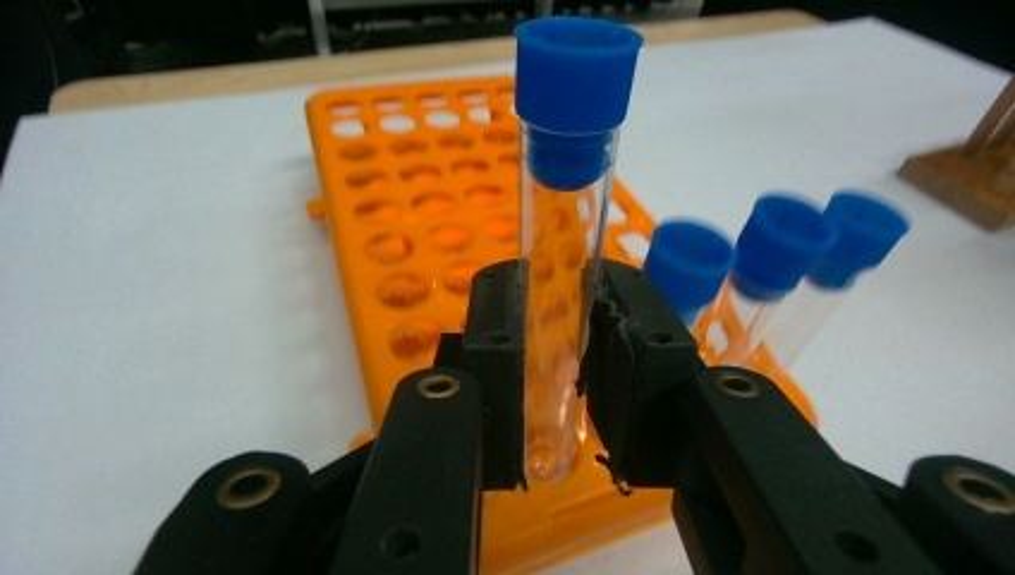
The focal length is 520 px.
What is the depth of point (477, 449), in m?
0.062
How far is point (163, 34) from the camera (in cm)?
159.0
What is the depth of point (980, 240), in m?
0.307
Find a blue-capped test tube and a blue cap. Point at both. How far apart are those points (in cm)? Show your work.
Blue-capped test tube: pixel (575, 51), depth: about 5.6 cm
Blue cap: pixel (872, 224), depth: about 11.2 cm
Offset in the image plane: about 7.3 cm
Depth offset = 11.2 - 5.6 = 5.6 cm
Straight-line distance = sqrt(offset in the image plane^2 + depth offset^2) = sqrt(7.3^2 + 5.6^2) = 9.2 cm
